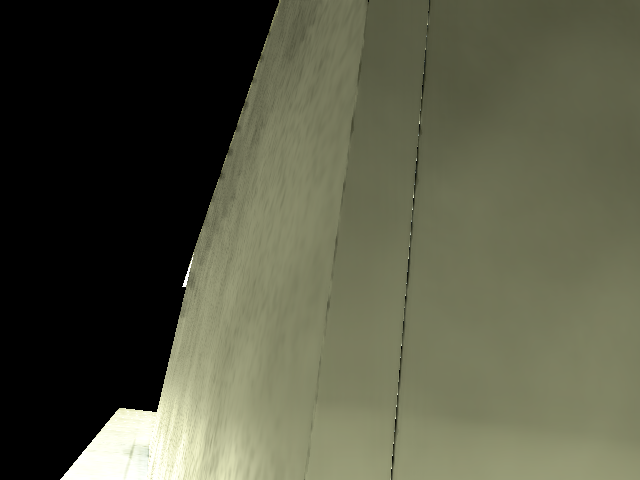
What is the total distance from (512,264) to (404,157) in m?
0.211

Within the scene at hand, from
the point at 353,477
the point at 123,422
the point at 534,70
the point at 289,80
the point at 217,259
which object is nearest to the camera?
the point at 353,477

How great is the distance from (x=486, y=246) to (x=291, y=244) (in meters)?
0.314

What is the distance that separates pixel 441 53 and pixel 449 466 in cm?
56.5

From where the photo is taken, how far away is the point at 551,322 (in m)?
0.624

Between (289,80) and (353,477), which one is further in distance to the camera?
(289,80)

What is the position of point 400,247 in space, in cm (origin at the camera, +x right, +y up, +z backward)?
(10.2, -0.9, -57.4)

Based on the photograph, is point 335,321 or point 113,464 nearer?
point 335,321

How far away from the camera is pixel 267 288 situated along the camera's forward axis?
2.889 ft

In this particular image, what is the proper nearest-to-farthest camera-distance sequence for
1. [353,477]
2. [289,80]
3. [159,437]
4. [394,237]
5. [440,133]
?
[353,477], [394,237], [440,133], [289,80], [159,437]

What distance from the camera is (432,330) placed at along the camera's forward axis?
1.836 ft

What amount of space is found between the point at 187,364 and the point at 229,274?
1.227 metres

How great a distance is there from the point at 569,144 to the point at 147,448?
20.812 ft

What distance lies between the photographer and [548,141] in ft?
2.334

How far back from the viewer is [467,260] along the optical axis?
60.3 centimetres

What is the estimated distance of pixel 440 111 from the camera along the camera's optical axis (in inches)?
25.70

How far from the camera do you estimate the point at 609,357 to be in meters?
0.643

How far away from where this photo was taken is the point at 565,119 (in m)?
0.738

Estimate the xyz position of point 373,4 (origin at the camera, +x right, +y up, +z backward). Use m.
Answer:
(0.078, 0.343, -0.661)

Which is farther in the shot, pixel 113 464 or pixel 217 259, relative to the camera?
pixel 113 464

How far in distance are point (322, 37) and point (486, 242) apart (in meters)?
0.573

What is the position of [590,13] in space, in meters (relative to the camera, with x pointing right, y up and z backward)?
(0.496, 0.415, -0.833)

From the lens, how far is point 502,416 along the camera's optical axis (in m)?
0.562
